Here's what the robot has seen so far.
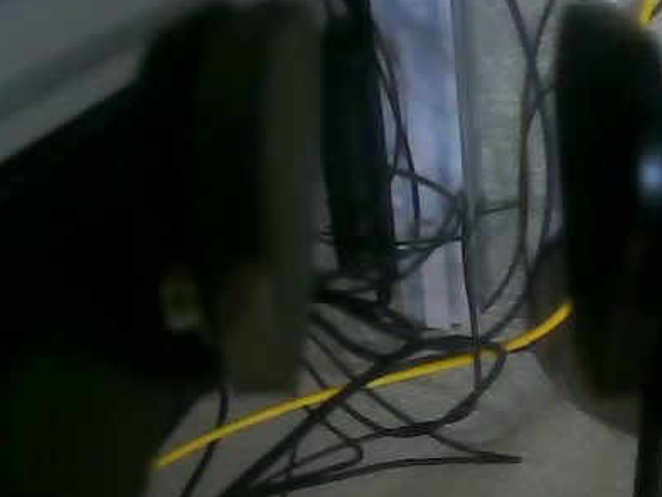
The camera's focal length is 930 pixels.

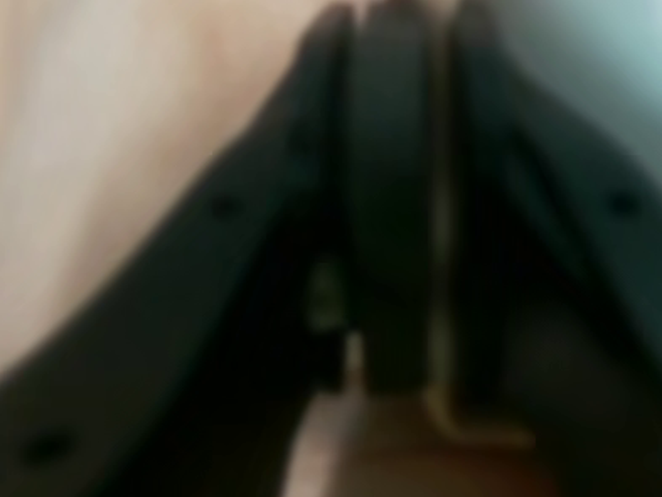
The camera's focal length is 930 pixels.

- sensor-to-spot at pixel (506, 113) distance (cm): 9.1
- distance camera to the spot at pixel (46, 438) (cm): 6.2
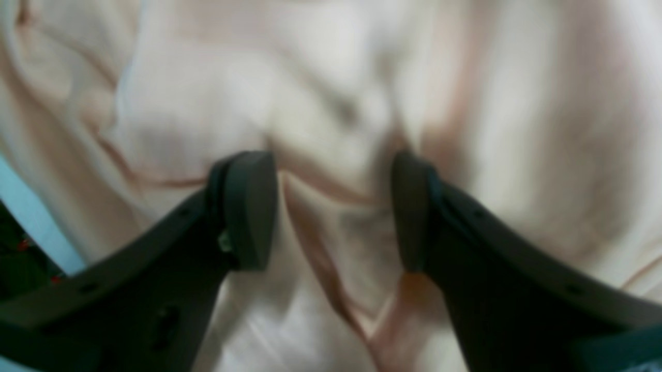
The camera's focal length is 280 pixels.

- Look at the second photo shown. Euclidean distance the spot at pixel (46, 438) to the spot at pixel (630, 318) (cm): 4.1
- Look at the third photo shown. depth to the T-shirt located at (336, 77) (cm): 10.5
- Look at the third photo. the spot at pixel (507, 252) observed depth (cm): 6.2
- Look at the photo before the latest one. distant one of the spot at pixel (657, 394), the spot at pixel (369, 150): spot at pixel (369, 150)
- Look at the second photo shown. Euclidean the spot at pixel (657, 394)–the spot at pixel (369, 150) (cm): 4.0
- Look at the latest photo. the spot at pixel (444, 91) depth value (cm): 10.2
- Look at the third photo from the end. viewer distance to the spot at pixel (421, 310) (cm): 83.5
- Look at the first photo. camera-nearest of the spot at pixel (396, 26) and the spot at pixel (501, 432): spot at pixel (396, 26)
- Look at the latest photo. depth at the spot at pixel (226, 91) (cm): 10.7
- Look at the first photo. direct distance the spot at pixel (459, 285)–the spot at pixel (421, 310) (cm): 4.2
